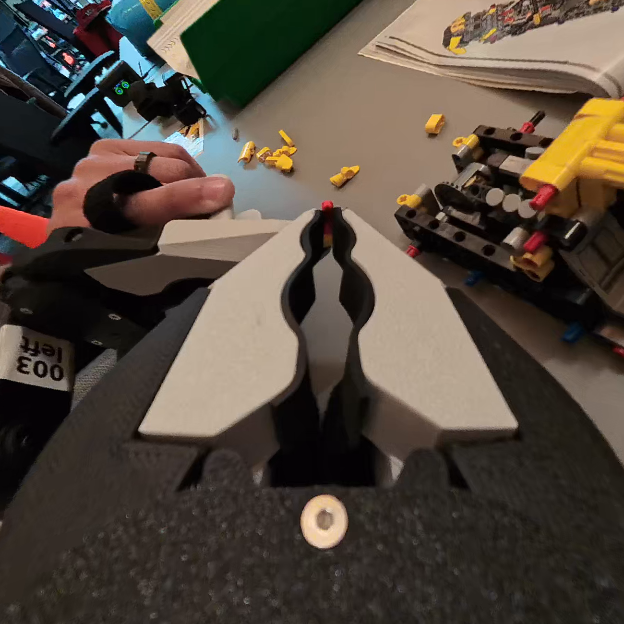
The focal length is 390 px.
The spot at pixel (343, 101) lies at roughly 33.6 centimetres from the camera.
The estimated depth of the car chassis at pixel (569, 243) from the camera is 12.4 centimetres.
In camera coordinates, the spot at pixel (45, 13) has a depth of 238.0 centimetres.
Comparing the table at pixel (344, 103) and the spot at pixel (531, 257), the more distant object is the table at pixel (344, 103).
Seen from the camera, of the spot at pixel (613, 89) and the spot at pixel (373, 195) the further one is the spot at pixel (373, 195).
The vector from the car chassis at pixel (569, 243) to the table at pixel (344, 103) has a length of 27.6 centimetres.
